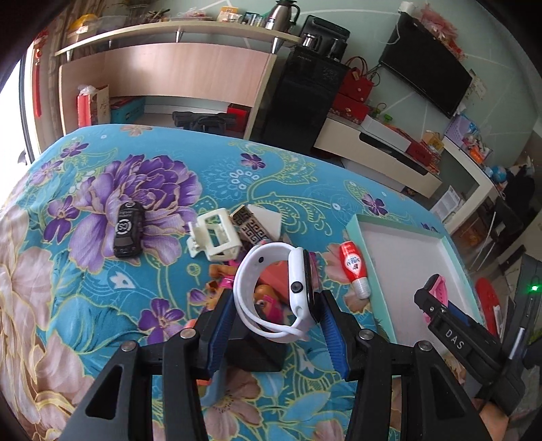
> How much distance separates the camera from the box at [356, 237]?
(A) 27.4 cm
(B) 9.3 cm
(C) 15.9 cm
(A)
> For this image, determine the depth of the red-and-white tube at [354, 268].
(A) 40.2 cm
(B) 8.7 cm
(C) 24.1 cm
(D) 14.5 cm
(C)
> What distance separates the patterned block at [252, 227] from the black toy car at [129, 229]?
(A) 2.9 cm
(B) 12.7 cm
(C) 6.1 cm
(B)
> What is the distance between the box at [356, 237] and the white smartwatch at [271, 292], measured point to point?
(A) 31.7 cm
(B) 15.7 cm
(B)
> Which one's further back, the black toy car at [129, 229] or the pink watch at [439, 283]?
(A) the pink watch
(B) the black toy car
(A)
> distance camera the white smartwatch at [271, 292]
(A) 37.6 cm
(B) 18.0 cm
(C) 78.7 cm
(B)
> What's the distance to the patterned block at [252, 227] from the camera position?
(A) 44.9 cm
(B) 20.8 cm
(B)
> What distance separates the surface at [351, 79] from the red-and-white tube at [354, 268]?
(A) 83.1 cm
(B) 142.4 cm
(B)
